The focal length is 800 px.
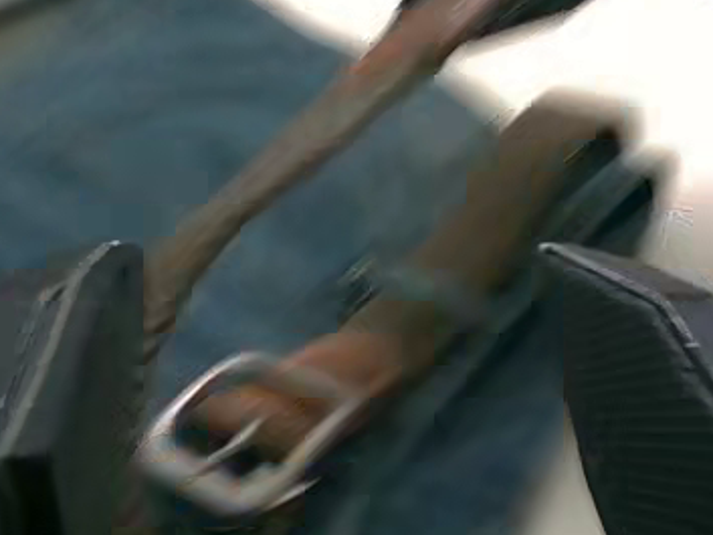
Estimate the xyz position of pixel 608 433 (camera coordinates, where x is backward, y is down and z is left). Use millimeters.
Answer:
(-82, 16, -25)

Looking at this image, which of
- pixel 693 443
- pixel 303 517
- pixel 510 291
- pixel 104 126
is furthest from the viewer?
pixel 104 126

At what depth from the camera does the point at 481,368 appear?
9.41 inches

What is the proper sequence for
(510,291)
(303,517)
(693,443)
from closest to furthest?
(693,443) < (303,517) < (510,291)

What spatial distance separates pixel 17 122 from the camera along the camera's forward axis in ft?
1.05

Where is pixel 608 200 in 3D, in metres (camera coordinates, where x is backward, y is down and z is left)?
(-0.280, -0.023, -0.086)

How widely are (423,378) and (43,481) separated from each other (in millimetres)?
181

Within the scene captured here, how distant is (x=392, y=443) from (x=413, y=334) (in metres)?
0.04

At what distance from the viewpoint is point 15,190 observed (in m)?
0.29

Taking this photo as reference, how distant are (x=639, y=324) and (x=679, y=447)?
1.2 cm

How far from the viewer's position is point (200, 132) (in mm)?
328

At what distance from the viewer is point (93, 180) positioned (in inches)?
11.81

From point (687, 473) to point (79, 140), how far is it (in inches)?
11.57

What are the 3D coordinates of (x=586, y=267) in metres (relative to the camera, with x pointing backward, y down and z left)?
(-0.089, 0.000, -0.025)

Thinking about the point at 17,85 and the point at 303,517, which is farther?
the point at 17,85

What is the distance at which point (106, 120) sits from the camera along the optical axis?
0.33 m

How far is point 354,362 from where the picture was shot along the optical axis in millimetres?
223

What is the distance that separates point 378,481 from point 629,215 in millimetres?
146

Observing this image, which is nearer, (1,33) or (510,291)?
(510,291)

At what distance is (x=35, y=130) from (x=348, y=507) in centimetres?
20.9

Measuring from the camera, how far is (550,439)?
23.3 cm

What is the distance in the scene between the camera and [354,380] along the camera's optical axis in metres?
0.22

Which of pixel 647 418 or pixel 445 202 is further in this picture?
pixel 445 202
